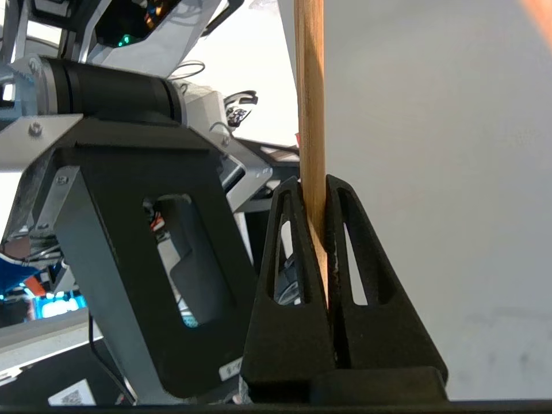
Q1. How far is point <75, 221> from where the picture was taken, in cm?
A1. 38.1 centimeters

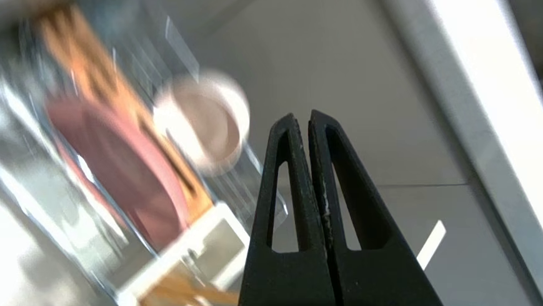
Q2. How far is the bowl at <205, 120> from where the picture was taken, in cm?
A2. 55.8 centimeters

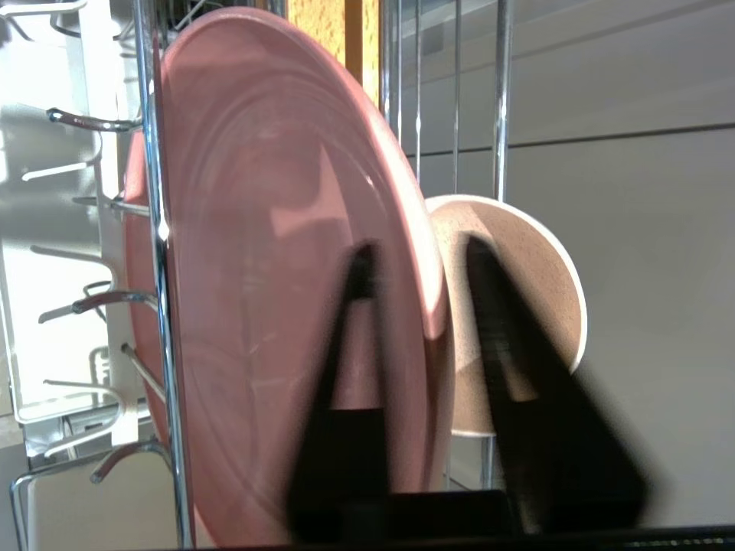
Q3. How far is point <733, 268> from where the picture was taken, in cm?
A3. 28.4 centimeters

